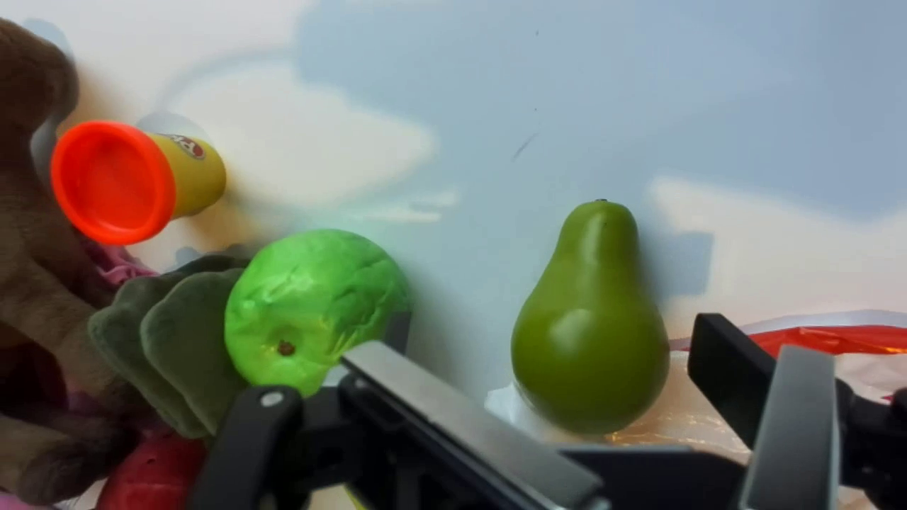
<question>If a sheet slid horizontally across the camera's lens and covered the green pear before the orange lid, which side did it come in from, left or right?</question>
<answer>Right.</answer>
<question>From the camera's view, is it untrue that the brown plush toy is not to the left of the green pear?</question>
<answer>Yes.</answer>
